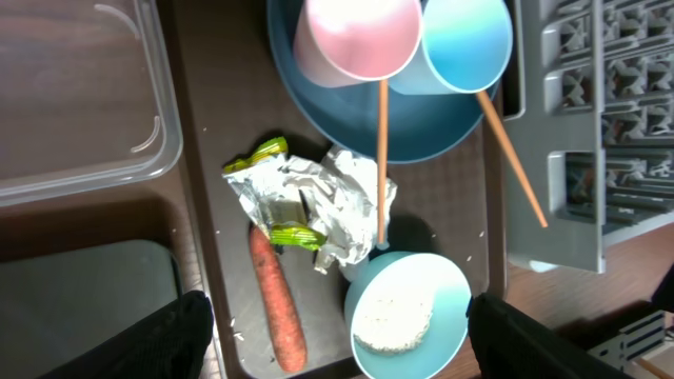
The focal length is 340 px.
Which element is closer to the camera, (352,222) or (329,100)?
(352,222)

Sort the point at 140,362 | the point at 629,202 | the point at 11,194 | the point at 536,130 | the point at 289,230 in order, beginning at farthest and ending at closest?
the point at 629,202
the point at 536,130
the point at 289,230
the point at 11,194
the point at 140,362

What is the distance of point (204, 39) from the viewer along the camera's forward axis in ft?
0.829

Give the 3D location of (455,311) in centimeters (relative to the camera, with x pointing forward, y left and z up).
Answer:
(32.2, -10.9, -11.4)

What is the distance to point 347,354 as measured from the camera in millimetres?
325

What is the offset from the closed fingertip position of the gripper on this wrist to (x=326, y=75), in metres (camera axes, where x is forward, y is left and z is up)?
(0.134, 0.008, 0.111)

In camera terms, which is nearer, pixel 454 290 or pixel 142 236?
pixel 142 236

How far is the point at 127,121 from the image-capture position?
0.796 ft

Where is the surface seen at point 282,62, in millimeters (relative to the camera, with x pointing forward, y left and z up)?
(243, 40, 91)

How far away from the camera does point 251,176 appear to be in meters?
0.263

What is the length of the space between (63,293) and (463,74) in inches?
13.00

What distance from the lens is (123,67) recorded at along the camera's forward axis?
0.238 meters

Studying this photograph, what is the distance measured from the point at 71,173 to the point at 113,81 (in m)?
0.070

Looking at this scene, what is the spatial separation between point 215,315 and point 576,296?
0.442m

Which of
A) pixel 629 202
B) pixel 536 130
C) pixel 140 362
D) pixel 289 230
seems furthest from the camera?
pixel 629 202

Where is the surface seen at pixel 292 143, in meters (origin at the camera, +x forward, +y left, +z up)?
(0.285, 0.039, 0.038)

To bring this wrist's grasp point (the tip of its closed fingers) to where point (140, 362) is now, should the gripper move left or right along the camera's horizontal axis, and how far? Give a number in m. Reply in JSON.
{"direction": "left", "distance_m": 0.038}

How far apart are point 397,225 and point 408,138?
0.085 metres

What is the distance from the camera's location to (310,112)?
0.260 m

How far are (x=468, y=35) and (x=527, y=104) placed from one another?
10.9 centimetres

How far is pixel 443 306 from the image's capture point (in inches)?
13.12

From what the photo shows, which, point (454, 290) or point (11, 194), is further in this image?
point (454, 290)

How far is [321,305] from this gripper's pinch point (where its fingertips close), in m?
0.227

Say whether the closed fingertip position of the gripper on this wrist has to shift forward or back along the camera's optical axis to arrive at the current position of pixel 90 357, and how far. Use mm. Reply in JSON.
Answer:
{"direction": "back", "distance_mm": 35}

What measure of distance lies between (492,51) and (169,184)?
0.259 m

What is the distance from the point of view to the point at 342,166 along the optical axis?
0.269 meters

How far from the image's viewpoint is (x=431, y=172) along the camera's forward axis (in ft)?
1.101
